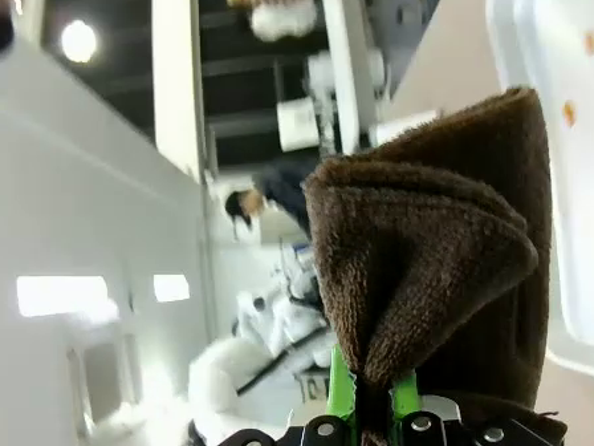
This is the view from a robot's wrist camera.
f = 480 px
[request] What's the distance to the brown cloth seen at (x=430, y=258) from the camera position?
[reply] ~11.5 centimeters
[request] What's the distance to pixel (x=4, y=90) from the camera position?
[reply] ~219.5 centimeters
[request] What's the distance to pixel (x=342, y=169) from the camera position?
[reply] ~11.9 centimeters
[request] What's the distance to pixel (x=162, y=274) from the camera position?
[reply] ~442.0 centimeters
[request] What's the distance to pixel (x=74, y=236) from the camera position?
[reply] ~287.0 centimeters
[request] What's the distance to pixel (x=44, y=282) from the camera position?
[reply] ~243.9 centimeters
